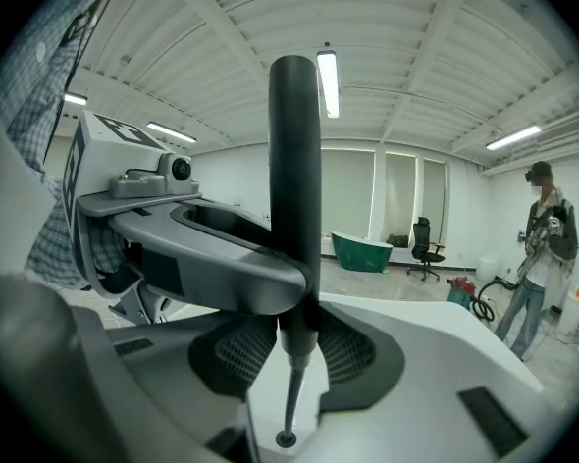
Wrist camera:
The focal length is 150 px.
What is the Euclidean distance between the point at x=406, y=153 and the point at x=336, y=116, in feet? No need to be exact.

7 feet

The point at x=263, y=101 to the point at x=340, y=273, how far, in feet? No need to be exact.

11 feet

How much distance separates the camera from the point at x=406, y=153, in feet? No need to be exact.

8 feet

Which one is farther, camera-wise: the point at x=263, y=101 or the point at x=247, y=182?

the point at x=247, y=182

Who's closer to the camera, the point at x=336, y=116 or the point at x=340, y=273?

the point at x=336, y=116

Please give distance of the point at x=376, y=142 from the point at x=394, y=121. [feet] No need to be exact.

3 feet

Which one is less deep in the scene, the point at x=376, y=142 or the point at x=394, y=121?

the point at x=394, y=121

